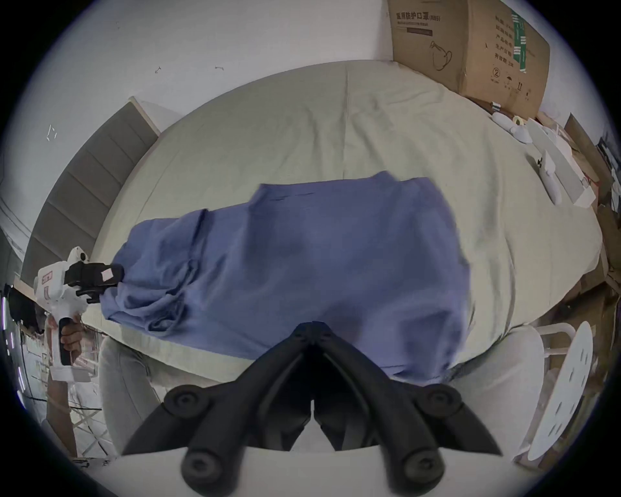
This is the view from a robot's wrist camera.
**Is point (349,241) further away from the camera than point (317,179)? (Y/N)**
N

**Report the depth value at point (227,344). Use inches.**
6.0 inches

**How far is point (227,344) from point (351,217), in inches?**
6.9 inches

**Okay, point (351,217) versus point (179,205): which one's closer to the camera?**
point (351,217)

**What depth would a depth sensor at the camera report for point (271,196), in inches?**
8.4 inches

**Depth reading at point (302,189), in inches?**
8.3 inches

